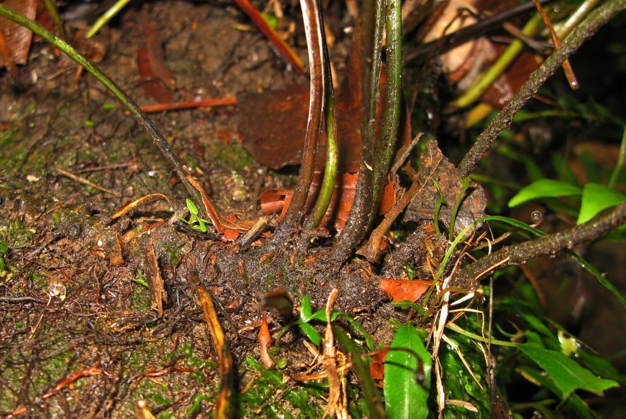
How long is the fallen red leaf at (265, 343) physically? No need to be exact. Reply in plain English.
1 in.
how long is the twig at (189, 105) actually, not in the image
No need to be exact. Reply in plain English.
It comes to about 2 in.
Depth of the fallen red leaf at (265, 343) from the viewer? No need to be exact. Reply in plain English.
Around 9 in.
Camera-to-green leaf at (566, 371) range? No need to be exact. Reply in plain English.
Estimated at 9 in.
